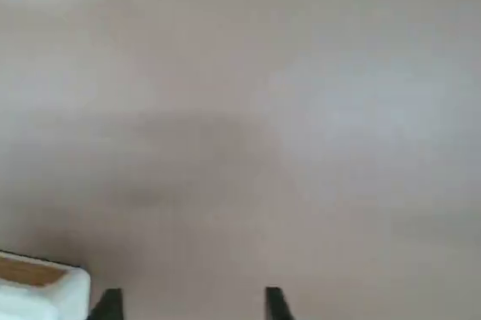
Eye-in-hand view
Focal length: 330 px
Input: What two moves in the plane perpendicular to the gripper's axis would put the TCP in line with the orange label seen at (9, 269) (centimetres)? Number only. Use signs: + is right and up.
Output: [-28.9, -11.0]
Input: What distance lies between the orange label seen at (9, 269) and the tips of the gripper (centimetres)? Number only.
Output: 43.5
